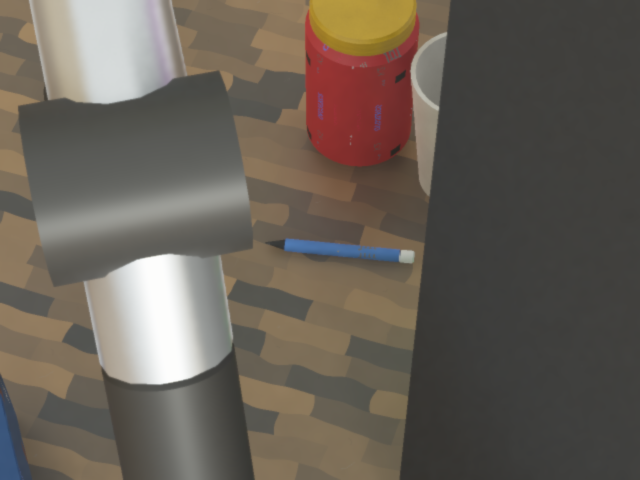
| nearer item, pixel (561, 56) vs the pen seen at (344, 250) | Pixel (561, 56). |
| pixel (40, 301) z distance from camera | 91.7 centimetres. |
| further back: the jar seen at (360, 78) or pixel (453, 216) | The jar seen at (360, 78). |
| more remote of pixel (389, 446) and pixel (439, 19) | Pixel (439, 19). |
